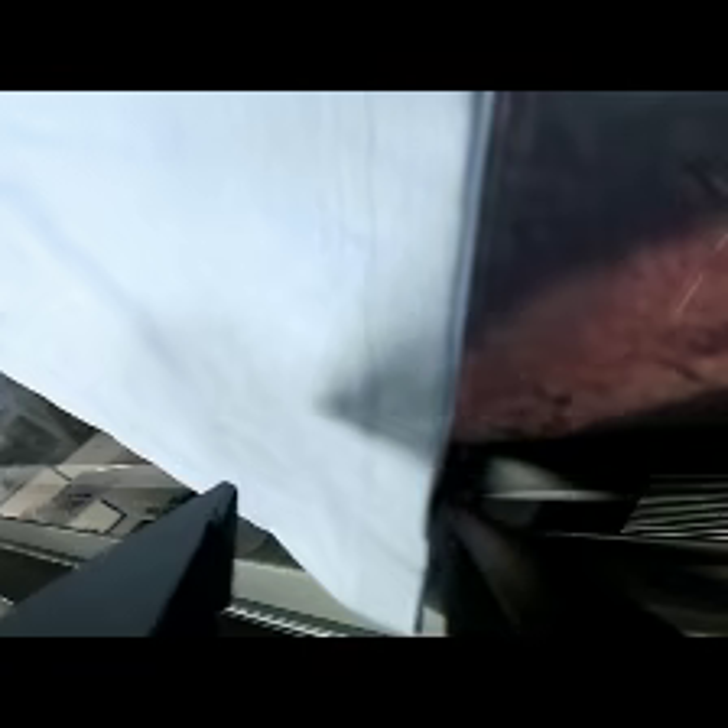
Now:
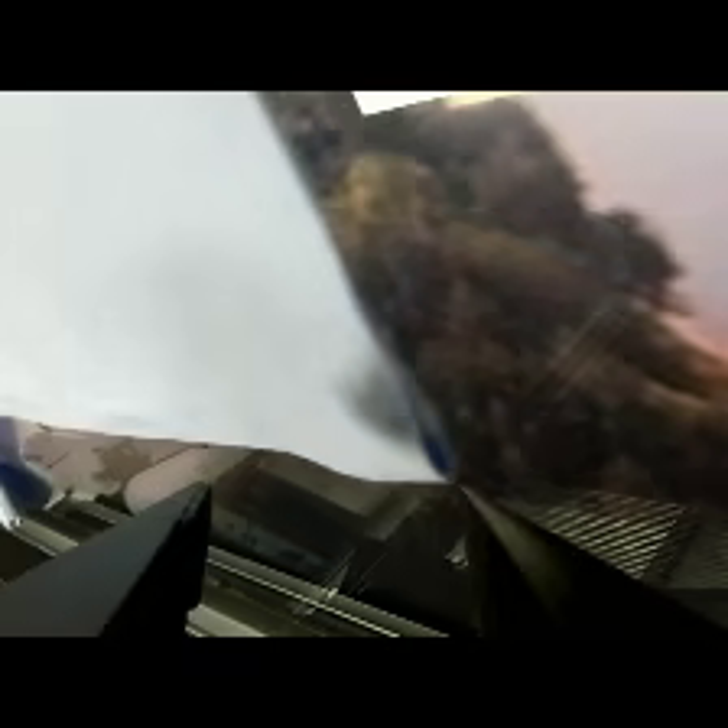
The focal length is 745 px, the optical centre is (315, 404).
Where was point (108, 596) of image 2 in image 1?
on the gripper
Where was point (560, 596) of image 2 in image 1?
on the gripper
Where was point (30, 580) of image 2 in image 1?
on the gripper
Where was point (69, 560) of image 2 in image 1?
on the gripper
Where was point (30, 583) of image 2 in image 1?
on the gripper
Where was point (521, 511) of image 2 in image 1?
on the gripper
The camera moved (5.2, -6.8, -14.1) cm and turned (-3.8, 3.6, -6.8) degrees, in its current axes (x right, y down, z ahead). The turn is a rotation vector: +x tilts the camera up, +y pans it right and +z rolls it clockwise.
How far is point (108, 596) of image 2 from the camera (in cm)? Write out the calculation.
Same point in image 1: it moves with the camera, so can't triangulate
Depth: about 13.7 cm
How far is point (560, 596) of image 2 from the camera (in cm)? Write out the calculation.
Same point in image 1: it moves with the camera, so can't triangulate
Depth: about 13.1 cm
